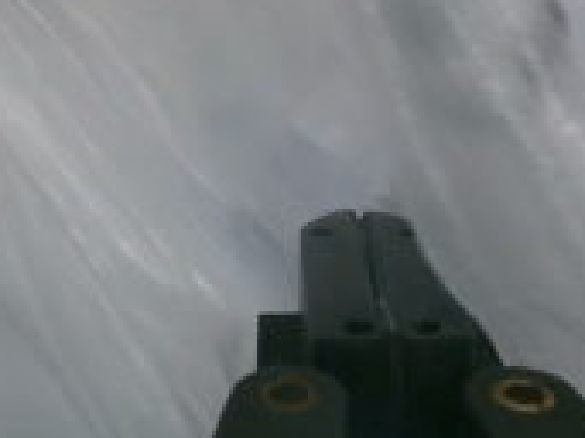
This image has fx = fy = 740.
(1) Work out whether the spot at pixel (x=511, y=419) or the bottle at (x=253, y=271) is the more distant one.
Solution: not in the image
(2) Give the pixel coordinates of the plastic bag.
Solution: (x=135, y=111)
